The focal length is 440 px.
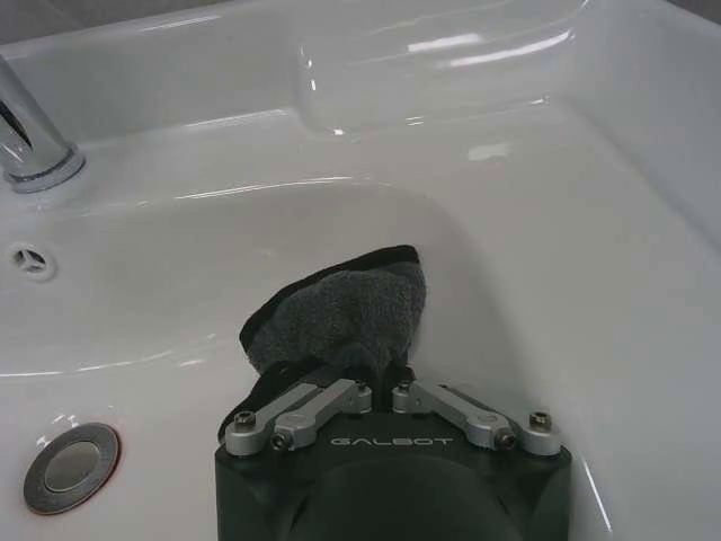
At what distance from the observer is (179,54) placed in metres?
0.290

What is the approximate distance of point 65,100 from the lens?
296mm

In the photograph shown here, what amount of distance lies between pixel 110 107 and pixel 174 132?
4.3 cm

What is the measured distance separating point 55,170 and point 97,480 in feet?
0.690

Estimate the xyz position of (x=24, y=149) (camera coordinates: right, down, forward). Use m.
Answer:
(-0.211, -0.079, 0.279)

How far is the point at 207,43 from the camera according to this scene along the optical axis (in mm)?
290

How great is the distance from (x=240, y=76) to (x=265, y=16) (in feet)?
0.141

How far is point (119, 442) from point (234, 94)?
0.264m

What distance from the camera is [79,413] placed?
0.328 m

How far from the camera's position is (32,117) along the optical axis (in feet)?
0.929

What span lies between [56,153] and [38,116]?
0.026 m

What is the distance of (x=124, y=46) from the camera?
281 mm

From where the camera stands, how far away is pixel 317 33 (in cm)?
29.8

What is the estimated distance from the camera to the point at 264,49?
0.983ft

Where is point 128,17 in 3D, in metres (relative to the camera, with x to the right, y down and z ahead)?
(-0.148, -0.168, 0.286)

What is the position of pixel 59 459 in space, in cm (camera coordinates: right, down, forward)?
(-21.0, 13.3, 31.1)

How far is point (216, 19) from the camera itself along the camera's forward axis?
11.17 inches

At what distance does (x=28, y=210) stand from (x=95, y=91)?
0.091 meters
